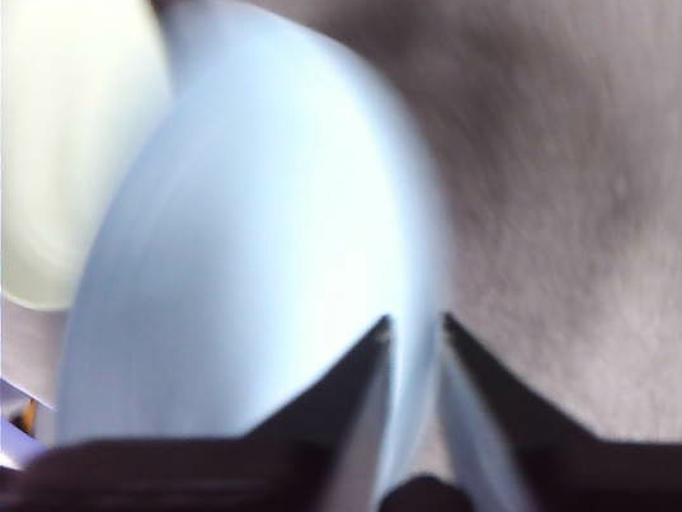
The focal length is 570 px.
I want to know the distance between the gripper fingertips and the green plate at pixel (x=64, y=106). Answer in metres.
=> The gap is 0.311 metres.
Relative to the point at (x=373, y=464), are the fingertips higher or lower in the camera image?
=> In the camera image, the fingertips appear higher than the point at (x=373, y=464).
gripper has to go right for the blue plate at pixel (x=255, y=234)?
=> No.
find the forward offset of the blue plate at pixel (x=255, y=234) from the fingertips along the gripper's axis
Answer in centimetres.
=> 8.7 centimetres forward.
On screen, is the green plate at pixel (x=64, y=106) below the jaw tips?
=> No.
